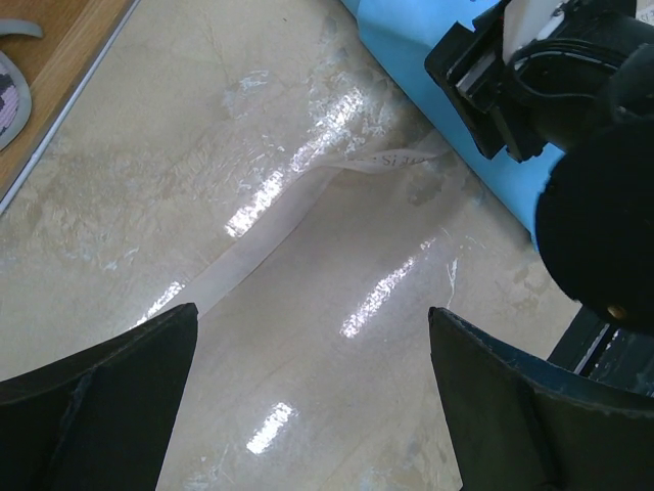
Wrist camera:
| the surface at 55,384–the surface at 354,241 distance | 25.7cm |
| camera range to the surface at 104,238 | 28.5cm |
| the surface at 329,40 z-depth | 32.7cm |
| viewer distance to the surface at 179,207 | 29.7cm |
